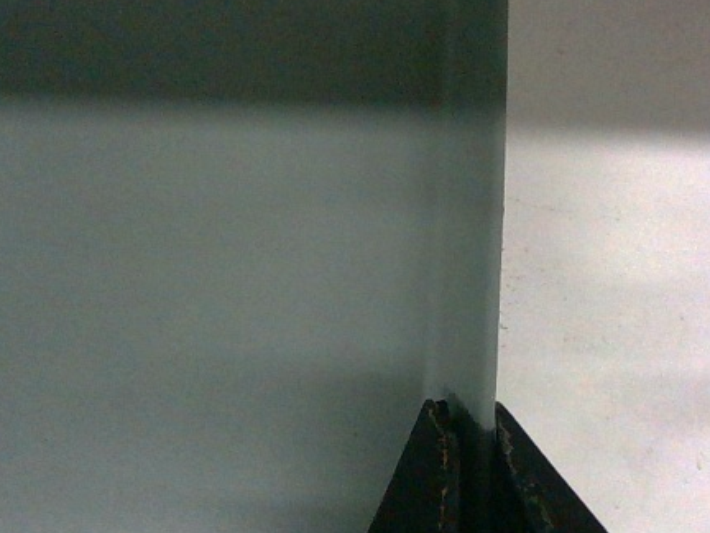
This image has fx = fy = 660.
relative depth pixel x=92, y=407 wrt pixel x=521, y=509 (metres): 0.040
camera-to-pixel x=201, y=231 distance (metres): 0.122
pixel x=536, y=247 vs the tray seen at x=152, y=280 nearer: tray seen at x=152, y=280
